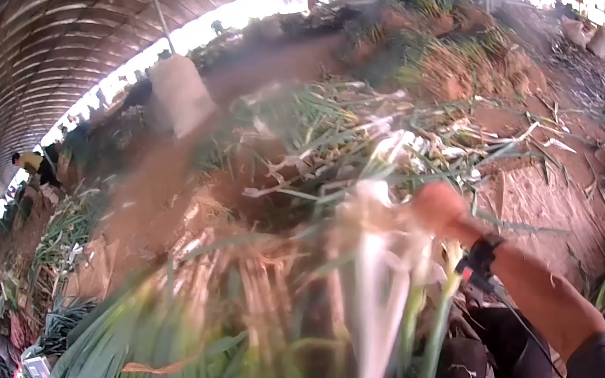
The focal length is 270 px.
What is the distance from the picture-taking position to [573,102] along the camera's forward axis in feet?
3.57

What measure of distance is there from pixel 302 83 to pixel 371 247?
1.79 meters

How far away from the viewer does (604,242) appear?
20.44 inches

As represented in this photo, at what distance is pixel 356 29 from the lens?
236.3cm

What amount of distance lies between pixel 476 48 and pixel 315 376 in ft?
7.63

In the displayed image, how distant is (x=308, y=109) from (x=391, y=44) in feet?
3.39

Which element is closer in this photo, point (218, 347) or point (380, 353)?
point (380, 353)

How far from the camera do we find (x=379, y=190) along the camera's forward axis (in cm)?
78.5

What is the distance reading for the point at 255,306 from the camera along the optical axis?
60.4 centimetres

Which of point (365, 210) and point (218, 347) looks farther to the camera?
point (365, 210)

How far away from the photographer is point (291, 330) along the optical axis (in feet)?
1.83

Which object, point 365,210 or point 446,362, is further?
point 365,210

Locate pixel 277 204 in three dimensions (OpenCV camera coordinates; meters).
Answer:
(-0.127, 0.078, 1.328)

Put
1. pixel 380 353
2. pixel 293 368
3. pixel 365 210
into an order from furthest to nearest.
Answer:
1. pixel 365 210
2. pixel 293 368
3. pixel 380 353

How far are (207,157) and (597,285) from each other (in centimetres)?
234.8

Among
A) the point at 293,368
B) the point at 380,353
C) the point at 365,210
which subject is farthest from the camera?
the point at 365,210

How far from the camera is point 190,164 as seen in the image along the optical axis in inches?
78.62

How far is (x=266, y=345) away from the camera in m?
0.53

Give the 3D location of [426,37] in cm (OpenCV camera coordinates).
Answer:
(91.3, -121.6, 168.5)

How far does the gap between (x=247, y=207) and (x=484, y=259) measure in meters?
1.27

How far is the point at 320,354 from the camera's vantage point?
50.1 centimetres

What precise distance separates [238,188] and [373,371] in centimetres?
139.7

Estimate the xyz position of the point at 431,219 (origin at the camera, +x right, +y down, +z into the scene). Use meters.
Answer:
(0.184, 0.042, 0.350)
